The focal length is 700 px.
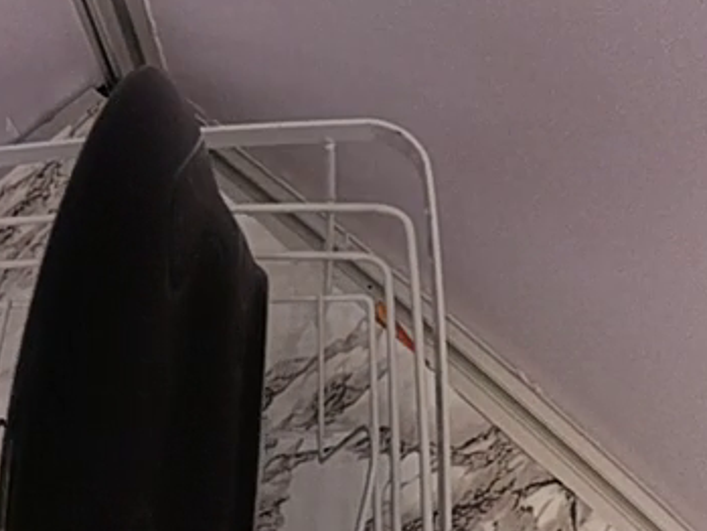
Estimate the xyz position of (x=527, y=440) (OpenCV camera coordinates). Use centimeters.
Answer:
(7.9, 7.6, 29.8)

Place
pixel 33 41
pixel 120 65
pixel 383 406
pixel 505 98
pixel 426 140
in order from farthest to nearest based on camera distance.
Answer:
pixel 120 65, pixel 33 41, pixel 383 406, pixel 426 140, pixel 505 98

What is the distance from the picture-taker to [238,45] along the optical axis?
34.2 centimetres

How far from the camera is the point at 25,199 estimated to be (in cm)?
35.7

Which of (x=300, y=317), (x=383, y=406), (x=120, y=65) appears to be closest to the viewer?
(x=383, y=406)

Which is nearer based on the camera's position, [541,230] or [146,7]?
[541,230]

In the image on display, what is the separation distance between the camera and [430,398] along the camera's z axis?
0.307 m

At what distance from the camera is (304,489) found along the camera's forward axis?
286 mm

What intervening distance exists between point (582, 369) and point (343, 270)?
0.122m

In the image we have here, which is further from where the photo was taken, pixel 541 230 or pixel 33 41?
pixel 33 41

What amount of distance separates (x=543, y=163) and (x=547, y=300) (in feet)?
0.223

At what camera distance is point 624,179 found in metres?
0.217

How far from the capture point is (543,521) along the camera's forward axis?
0.281 metres

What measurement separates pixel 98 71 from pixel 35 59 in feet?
0.166

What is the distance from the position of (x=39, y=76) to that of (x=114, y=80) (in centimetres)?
5.3

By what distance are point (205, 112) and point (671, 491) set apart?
0.330m

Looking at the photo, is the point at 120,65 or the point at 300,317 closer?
the point at 300,317

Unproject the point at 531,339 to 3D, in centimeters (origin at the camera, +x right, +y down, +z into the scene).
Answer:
(8.0, 3.2, 30.5)

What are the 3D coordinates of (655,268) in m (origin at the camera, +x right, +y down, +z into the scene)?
(0.105, 0.000, 0.229)

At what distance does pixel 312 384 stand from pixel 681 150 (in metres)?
0.187

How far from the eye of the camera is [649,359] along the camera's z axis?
25.6 centimetres

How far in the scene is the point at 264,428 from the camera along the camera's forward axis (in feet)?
0.980

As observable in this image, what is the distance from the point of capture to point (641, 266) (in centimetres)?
23.4
